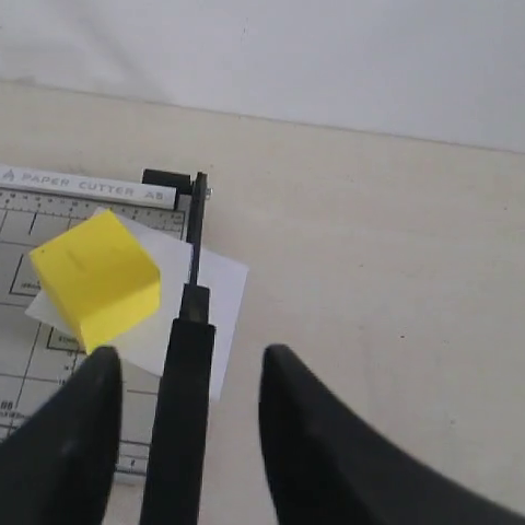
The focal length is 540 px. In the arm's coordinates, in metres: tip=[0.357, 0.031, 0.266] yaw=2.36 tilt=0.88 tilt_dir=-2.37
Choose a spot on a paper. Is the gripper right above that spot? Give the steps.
Paper: at (142, 345)
Going straight down, the gripper lands at: (174, 495)
Gap right in the image ~ -0.024 m
Gap up in the image ~ 0.090 m
Image right, in the arm's axes = (cos(yaw), sin(yaw)) = (cos(2.36), sin(2.36)) = (-0.710, 0.704)
Image up, in the arm's axes = (-sin(yaw), cos(yaw)) = (-0.704, -0.710)
Move = gap right * image right + gap up * image up = -0.024 * (-0.710, 0.704) + 0.090 * (-0.704, -0.710) = (-0.046, -0.081) m
Goal = tip + move = (0.357, 0.031) + (-0.046, -0.081) = (0.311, -0.050) m
Length of the move = sqrt((-0.046)**2 + (-0.081)**2) = 0.093 m
Lined up (within 0.02 m)? 0.093 >= 0.02, so no
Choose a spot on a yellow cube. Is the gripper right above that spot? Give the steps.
Yellow cube: at (101, 279)
Going straight down, the gripper lands at: (174, 495)
Gap right in the image ~ -0.049 m
Gap up in the image ~ 0.110 m
Image right, in the arm's axes = (cos(yaw), sin(yaw)) = (cos(2.36), sin(2.36)) = (-0.710, 0.704)
Image up, in the arm's axes = (-sin(yaw), cos(yaw)) = (-0.704, -0.710)
Move = gap right * image right + gap up * image up = -0.049 * (-0.710, 0.704) + 0.110 * (-0.704, -0.710) = (-0.043, -0.113) m
Goal = tip + move = (0.357, 0.031) + (-0.043, -0.113) = (0.314, -0.082) m
Length of the move = sqrt((-0.043)**2 + (-0.113)**2) = 0.121 m
Lined up (within 0.02 m)? 0.121 >= 0.02, so no
